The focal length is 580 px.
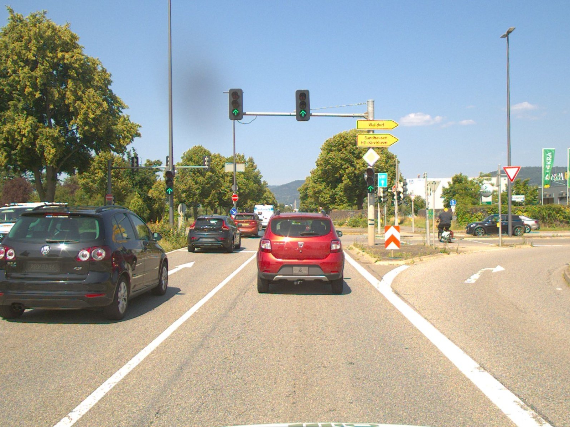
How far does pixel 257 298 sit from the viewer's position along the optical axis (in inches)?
419

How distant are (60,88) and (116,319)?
4078 cm

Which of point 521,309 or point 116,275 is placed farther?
point 521,309

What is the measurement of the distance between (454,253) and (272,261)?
13.4 m

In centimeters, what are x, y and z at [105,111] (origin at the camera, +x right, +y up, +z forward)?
(-1386, 757, 4492)

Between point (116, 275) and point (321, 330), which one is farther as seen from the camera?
point (116, 275)

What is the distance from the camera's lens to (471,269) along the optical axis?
1626cm

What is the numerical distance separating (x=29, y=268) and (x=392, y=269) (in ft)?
35.8

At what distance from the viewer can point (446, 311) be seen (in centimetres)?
917

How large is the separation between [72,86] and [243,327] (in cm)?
4090

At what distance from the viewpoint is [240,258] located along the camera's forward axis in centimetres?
2032

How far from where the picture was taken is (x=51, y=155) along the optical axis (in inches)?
1697

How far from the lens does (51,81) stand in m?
44.5

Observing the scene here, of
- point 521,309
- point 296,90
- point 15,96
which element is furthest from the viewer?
point 15,96

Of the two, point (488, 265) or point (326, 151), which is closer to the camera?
point (488, 265)

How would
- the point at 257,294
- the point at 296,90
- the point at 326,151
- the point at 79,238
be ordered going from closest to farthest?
the point at 79,238 → the point at 257,294 → the point at 296,90 → the point at 326,151

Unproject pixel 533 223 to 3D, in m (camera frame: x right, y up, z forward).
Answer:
(19.67, -0.73, 44.97)

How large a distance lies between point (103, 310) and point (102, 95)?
44250mm

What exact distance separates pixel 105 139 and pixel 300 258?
41.0 m

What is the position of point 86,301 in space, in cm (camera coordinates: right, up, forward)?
(-252, -107, 741)

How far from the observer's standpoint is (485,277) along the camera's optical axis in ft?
46.4

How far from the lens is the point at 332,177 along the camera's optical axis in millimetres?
78789

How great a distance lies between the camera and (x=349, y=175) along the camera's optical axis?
7675 centimetres
